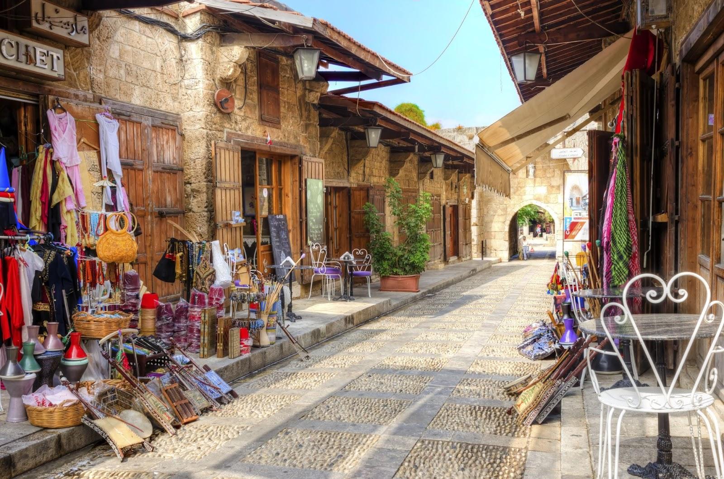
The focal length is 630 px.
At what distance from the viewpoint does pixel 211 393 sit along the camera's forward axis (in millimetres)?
5363

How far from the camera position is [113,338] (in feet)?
17.4

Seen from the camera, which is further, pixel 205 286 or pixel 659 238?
pixel 205 286

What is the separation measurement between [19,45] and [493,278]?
13.3 meters

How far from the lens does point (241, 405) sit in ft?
17.5

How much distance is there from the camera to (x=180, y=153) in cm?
794

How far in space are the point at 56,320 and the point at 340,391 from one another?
2.49 meters

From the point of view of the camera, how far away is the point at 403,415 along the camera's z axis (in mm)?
4934

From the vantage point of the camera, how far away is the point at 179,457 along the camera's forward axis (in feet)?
13.7

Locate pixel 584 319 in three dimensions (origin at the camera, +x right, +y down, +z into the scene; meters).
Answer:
(2.09, 0.75, 5.92)

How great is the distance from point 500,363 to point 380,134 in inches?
261

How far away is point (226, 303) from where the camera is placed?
27.4 feet

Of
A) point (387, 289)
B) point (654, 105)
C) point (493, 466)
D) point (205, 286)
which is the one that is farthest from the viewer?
point (387, 289)

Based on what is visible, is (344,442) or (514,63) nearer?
(344,442)

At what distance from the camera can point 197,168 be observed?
8094 millimetres

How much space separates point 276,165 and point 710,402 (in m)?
8.26

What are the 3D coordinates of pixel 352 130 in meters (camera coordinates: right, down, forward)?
(-0.20, -2.24, 12.97)

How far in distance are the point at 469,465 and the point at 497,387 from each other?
6.14 ft

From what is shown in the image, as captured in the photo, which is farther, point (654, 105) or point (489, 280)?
point (489, 280)

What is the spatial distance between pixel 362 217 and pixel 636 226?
880 cm

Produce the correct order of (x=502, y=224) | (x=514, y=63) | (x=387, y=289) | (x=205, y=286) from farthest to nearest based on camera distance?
1. (x=502, y=224)
2. (x=387, y=289)
3. (x=514, y=63)
4. (x=205, y=286)

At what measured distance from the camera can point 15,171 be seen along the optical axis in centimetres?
568

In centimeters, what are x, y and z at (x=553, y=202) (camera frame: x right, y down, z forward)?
(698, -133, 2289)
